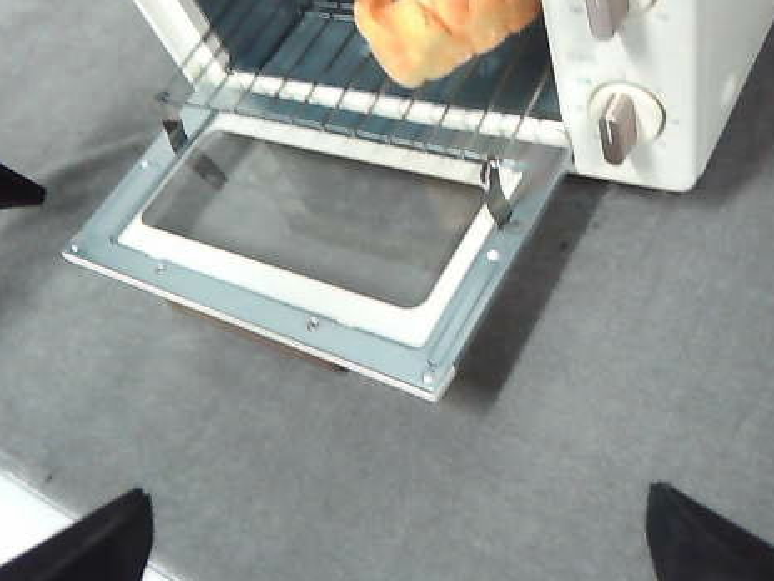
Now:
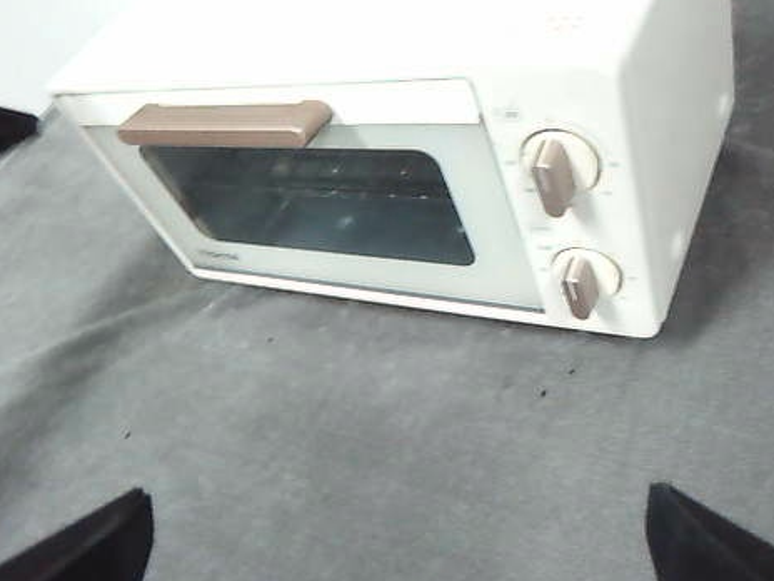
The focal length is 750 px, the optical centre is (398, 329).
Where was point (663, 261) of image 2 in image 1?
[710, 107]
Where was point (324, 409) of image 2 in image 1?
[333, 250]
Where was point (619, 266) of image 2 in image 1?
[663, 106]
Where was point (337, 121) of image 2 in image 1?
out of view
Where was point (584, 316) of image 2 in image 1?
[617, 161]
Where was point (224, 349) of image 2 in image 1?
[231, 182]
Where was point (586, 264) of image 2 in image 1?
[627, 102]
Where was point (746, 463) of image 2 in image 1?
[769, 327]
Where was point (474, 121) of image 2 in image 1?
out of view
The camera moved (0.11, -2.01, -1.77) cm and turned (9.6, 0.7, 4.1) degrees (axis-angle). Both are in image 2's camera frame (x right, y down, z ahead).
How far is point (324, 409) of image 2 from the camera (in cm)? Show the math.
In image 1: (333, 250)
Lens distortion: small
Corrected for the turn = (333, 250) rotated by (-9.6, -0.7, -4.1) degrees = (323, 381)
Parallax in y = 381 − 409 = -28 px
Pixels from centre = 381 − 329 = 52 px
Depth = (focal length × move down − pixels from centre × move ahead) / parallax = (750 × (-2.01) − 52 × (-1.77)) / (-28) = (-1507.5 − (-92.04)) / (-28) = -1415.46 / (-28) = 50.6 cm
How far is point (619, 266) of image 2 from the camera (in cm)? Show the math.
In image 1: (663, 106)
Lens distortion: small
Corrected for the turn = (663, 106) rotated by (-9.6, -0.7, -4.1) degrees = (632, 221)
Parallax in y = 221 − 266 = -45 px
Pixels from centre = 221 − 329 = -108 px
Depth = (focal length × move down − pixels from centre × move ahead) / parallax = (750 × (-2.01) − (-108) × (-1.77)) / (-45) = (-1507.5 − 191.16) / (-45) = -1698.66 / (-45) = 37.7 cm
